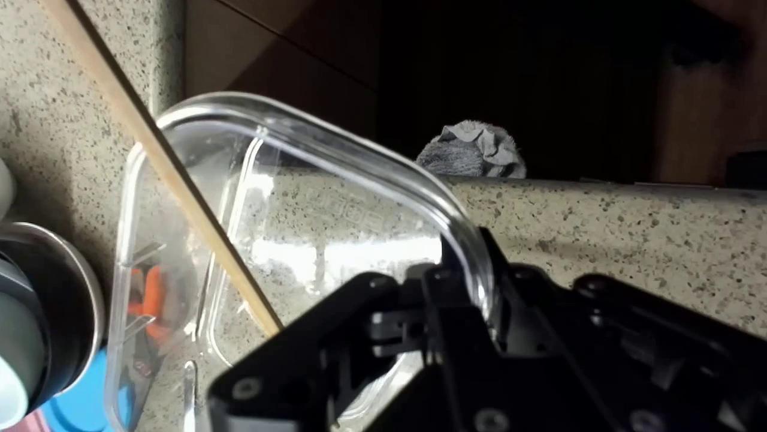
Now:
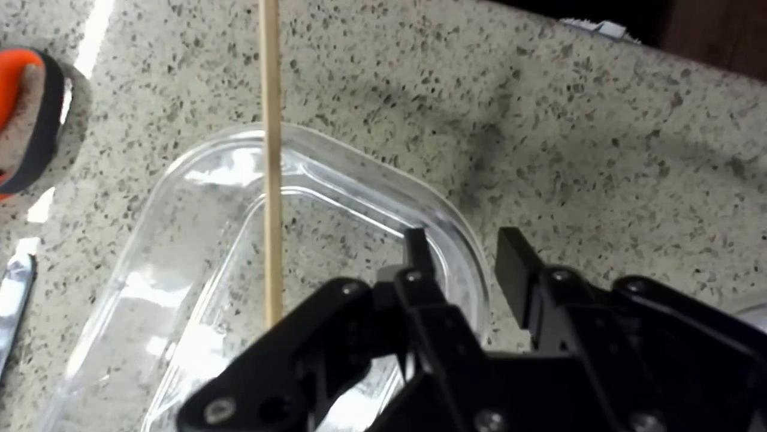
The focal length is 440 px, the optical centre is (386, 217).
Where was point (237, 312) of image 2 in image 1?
hidden
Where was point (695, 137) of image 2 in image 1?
[513, 233]
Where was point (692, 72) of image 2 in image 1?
[502, 194]
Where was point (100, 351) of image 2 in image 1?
hidden
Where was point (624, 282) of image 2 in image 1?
on the gripper
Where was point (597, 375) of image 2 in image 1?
on the gripper
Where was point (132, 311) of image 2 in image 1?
hidden
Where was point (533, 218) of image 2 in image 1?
hidden
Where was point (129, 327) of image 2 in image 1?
hidden
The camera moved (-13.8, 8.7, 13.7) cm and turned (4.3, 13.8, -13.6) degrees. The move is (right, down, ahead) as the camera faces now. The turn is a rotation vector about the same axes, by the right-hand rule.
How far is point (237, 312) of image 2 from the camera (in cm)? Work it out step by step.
In image 1: hidden, so can't triangulate
Estimated depth ≈ 21.1 cm
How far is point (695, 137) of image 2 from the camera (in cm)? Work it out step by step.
In image 1: (513, 233)
Lens distortion: small
With the camera's turn undone = (513, 233) rotated by (-4.3, -13.8, 13.6) degrees = (394, 281)
Shift in x = 394 − 695 = -301 px
Pixels from centre = 394 − 386 = 8 px
Depth = (focal length × move right − pixels from centre × move ahead) / shift = (440 × (-13.8) − 8 × 13.7) / (-301) = (-6072 − 109.6) / (-301) = -6181.6 / (-301) = 20.5 cm
